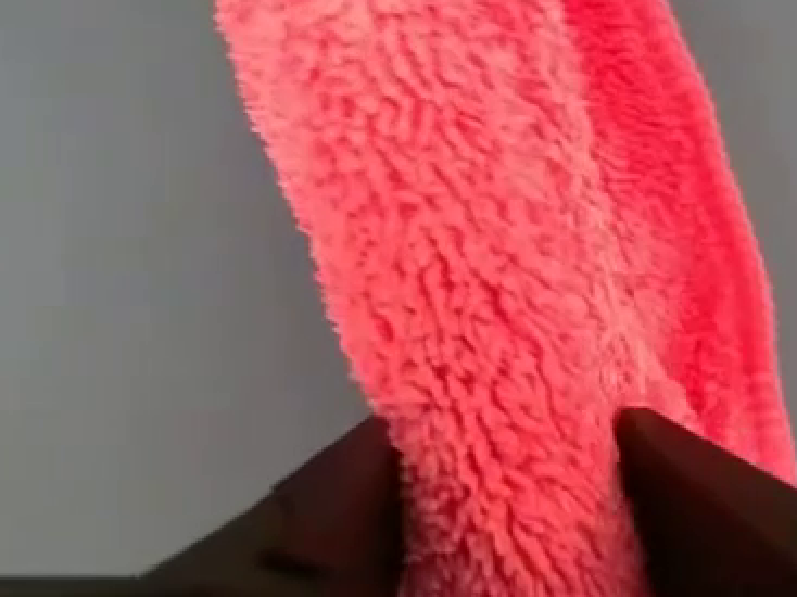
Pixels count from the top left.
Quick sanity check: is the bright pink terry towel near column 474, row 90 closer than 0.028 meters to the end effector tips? no
